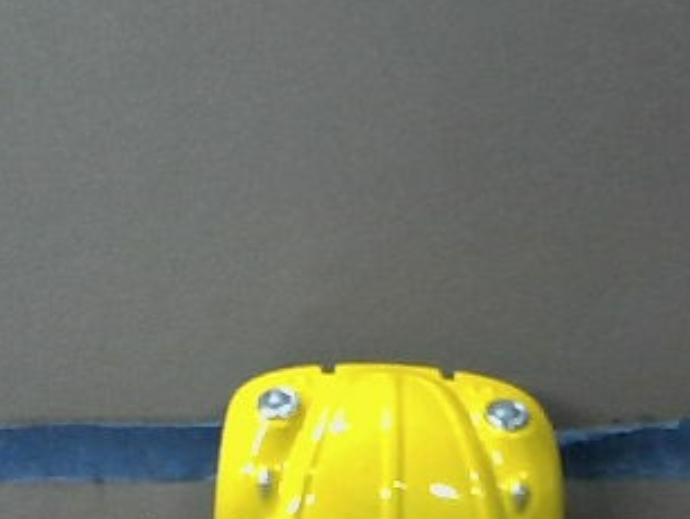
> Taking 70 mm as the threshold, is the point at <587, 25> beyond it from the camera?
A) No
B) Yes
B)
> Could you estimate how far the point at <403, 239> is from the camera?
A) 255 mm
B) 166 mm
B)
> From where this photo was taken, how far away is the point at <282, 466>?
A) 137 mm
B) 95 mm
A)
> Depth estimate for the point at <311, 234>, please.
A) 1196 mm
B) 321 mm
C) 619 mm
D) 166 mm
D)
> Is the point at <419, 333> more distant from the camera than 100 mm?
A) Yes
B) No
A)
